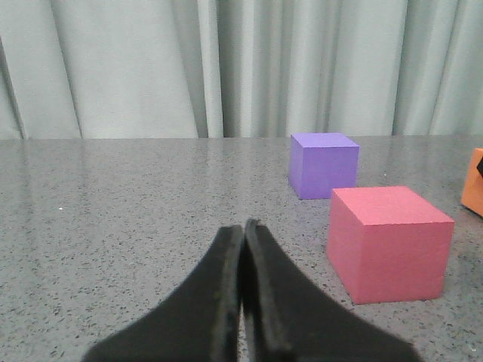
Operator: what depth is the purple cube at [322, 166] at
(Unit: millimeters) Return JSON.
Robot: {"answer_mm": 392}
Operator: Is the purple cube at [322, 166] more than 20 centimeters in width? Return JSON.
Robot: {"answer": false}
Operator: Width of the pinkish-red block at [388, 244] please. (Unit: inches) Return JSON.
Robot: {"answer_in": 3.4}
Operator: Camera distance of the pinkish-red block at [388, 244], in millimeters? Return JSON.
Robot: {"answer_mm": 234}
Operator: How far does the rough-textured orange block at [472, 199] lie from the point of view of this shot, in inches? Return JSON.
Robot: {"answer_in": 14.7}
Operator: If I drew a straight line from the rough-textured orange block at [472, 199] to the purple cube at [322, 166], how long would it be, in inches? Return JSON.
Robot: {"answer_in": 5.9}
